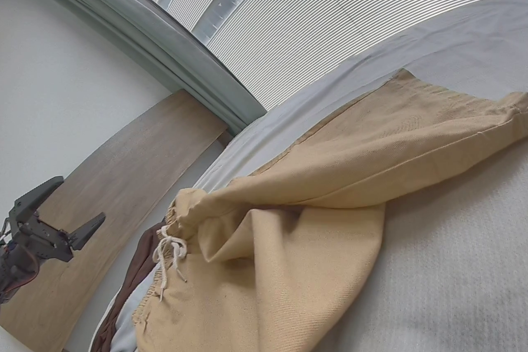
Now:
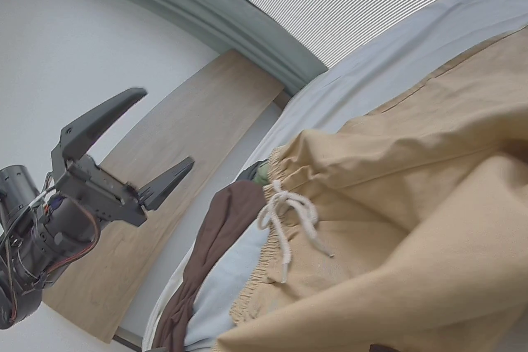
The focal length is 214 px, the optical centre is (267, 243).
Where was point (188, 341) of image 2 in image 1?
out of view
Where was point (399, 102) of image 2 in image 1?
[271, 164]
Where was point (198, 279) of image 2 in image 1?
[120, 304]
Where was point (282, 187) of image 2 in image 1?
[167, 232]
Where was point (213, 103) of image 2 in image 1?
[159, 141]
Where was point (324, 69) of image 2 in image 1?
[262, 113]
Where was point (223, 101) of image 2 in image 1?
[168, 139]
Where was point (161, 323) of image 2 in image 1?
[94, 340]
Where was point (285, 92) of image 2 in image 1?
[227, 131]
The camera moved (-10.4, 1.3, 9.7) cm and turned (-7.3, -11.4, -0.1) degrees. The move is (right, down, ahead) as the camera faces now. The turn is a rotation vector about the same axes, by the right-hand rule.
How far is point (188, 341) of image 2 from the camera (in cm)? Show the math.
In image 1: out of view, so can't triangulate
Depth by eye: about 30.7 cm
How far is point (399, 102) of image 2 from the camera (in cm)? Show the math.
In image 1: (271, 164)
Lens distortion: too large to triangulate
Depth by eye: about 23.1 cm
